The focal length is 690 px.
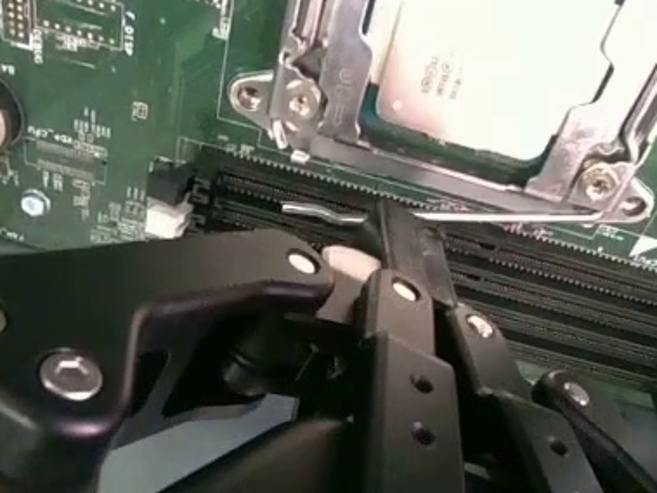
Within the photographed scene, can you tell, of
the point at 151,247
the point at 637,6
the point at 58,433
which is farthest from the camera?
the point at 637,6

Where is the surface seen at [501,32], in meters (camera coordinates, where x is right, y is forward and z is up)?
(0.035, 0.138, 0.043)

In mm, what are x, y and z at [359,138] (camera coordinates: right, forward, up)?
(7, 158, 25)

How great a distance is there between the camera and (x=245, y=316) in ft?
0.337

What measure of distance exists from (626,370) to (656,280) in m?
0.032

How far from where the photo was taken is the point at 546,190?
15.8 centimetres

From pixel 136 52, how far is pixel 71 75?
18mm

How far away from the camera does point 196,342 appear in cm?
9.7

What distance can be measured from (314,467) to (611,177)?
0.108 meters

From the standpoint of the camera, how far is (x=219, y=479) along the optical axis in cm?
7.2

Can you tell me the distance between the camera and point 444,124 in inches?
5.91

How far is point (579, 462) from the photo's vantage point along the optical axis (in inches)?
3.56

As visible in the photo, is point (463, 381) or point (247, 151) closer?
point (463, 381)

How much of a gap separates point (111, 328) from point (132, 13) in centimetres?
9.9

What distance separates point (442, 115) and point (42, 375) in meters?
0.105

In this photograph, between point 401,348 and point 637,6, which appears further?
point 637,6

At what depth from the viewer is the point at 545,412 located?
0.326 feet

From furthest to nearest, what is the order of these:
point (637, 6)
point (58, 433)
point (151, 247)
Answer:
point (637, 6)
point (151, 247)
point (58, 433)

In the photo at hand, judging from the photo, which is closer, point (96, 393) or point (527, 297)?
point (96, 393)

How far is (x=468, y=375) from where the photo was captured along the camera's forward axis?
4.25 inches

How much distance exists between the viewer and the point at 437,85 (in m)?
0.146

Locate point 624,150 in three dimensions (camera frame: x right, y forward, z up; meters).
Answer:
(0.066, 0.150, 0.021)

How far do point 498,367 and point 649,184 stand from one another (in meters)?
0.075
